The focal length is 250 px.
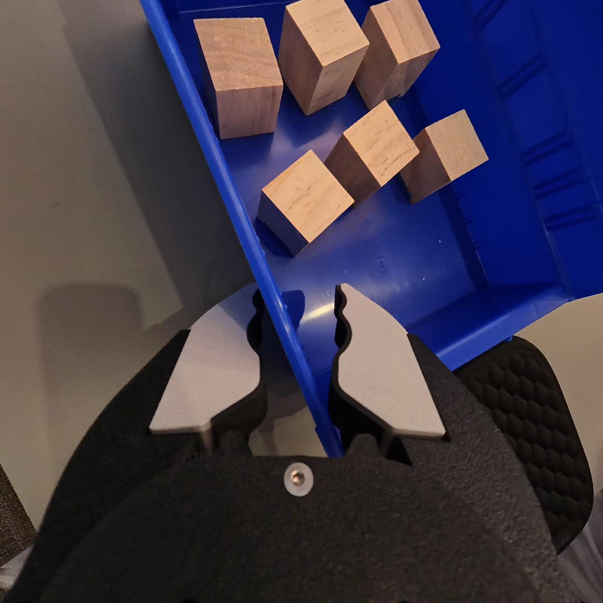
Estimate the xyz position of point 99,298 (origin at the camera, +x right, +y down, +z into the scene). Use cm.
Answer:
(-12.1, -0.2, 15.1)

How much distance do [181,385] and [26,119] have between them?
7.63 inches

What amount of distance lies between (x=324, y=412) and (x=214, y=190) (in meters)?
0.15

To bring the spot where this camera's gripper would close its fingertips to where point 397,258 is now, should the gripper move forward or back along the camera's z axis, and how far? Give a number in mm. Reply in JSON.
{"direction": "forward", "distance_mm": 54}

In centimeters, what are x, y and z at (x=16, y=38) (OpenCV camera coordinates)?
(-16.5, -15.2, 14.7)

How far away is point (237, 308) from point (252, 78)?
0.418 ft

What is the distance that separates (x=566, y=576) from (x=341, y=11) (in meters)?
0.50

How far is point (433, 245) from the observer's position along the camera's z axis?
20.7 cm

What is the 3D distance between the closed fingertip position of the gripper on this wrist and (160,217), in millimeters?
101

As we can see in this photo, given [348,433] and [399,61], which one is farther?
[399,61]

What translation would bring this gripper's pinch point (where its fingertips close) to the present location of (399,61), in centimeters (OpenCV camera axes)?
(6.3, -14.6, 1.8)

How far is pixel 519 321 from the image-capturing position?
6.48 inches

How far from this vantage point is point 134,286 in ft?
0.51

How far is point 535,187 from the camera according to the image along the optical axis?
171mm

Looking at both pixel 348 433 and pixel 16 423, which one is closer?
pixel 348 433

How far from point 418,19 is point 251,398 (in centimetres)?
25.1

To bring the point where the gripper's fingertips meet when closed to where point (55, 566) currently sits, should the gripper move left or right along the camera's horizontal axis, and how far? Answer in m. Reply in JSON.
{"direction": "left", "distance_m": 0.039}

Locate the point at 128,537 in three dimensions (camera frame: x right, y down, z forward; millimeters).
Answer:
(-29, 39, 42)

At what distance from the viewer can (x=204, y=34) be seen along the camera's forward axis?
5.18 inches

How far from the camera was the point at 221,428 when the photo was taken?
0.06 m

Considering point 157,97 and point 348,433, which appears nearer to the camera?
point 348,433

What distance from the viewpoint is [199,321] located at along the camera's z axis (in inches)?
3.81

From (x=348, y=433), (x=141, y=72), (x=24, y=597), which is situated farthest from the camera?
(x=141, y=72)

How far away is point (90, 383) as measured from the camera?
148 mm

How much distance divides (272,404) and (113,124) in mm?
205

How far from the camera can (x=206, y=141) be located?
78 mm

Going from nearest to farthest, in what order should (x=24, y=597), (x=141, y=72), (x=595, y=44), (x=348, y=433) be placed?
(x=24, y=597) → (x=348, y=433) → (x=595, y=44) → (x=141, y=72)
